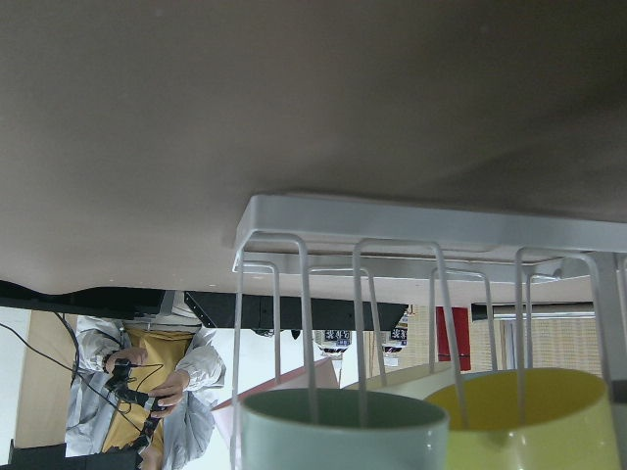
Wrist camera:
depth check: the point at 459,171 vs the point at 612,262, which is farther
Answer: The point at 612,262
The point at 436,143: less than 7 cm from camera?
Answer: No
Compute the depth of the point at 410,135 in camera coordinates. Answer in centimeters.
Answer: Roughly 12.5 cm
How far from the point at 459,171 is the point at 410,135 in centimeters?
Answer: Roughly 3.6 cm
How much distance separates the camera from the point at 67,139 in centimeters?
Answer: Roughly 12.9 cm
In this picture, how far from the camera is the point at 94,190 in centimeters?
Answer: Roughly 17.4 cm
